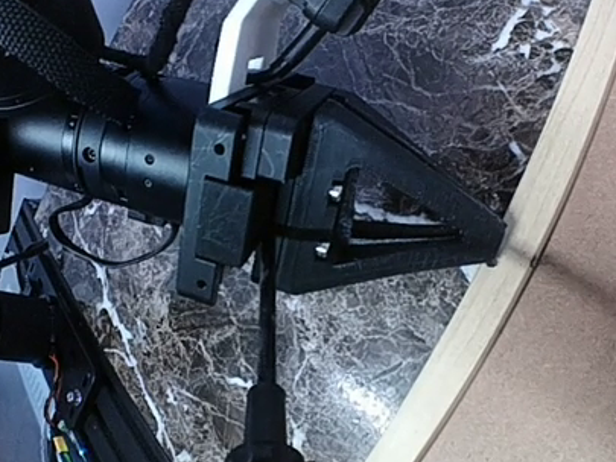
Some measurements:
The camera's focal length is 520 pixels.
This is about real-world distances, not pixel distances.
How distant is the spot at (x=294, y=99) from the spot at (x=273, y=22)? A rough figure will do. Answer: 28 millimetres
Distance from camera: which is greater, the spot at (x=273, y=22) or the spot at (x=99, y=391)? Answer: The spot at (x=99, y=391)
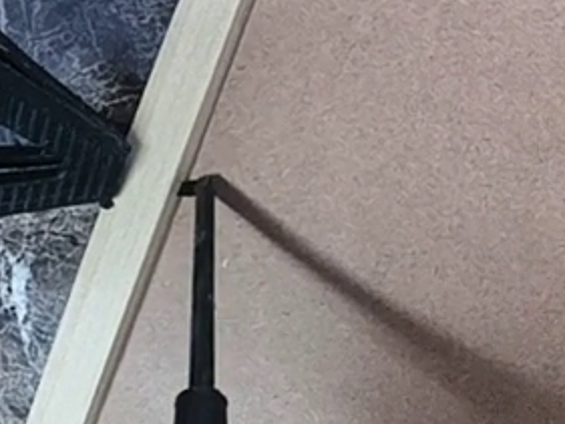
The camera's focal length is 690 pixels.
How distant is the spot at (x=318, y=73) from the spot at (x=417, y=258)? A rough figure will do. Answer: 50 millimetres
